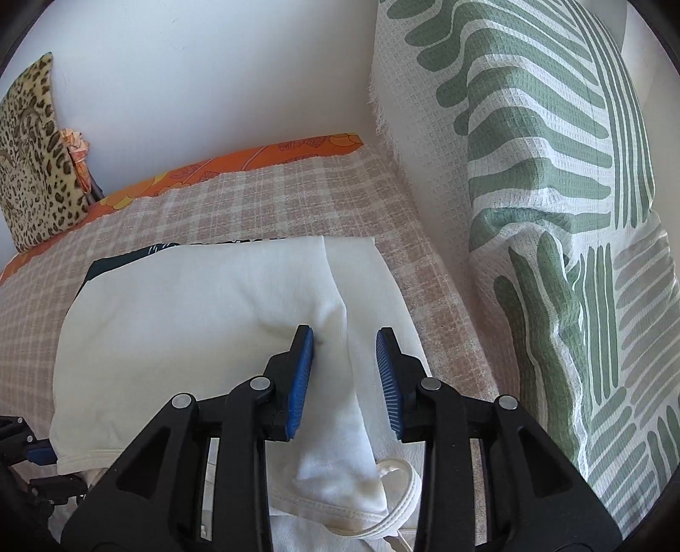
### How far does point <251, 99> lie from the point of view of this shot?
33.5cm

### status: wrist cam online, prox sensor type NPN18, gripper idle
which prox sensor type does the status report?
NPN18

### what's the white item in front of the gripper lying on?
a plaid blanket or cover

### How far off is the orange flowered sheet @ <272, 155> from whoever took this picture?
33.1cm

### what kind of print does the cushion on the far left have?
It has a leopard-spot print.

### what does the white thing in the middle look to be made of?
It looks like soft, smooth fabric.

